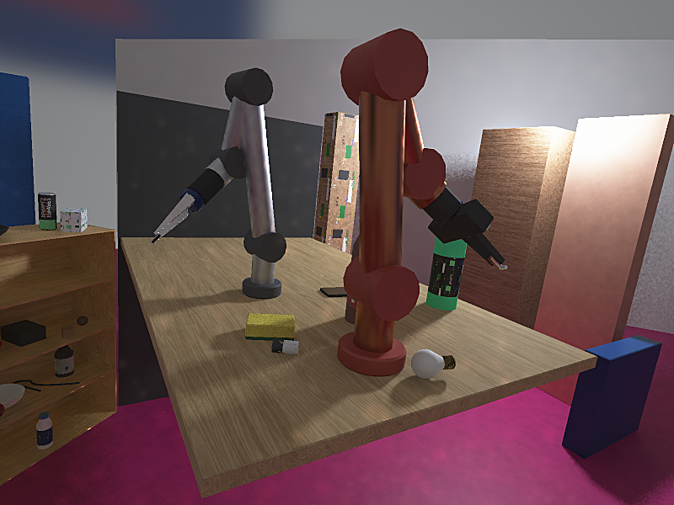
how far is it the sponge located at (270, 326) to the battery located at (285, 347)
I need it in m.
0.074 m.
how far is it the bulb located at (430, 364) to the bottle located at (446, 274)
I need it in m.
0.455 m.
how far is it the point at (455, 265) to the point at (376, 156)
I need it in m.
0.564 m.
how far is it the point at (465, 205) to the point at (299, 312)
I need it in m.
0.471 m.
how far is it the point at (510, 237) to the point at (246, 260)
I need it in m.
1.703 m.
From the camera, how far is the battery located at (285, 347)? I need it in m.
0.756 m.
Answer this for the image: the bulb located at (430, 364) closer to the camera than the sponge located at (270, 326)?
Yep.
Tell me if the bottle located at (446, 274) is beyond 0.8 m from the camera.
Yep.
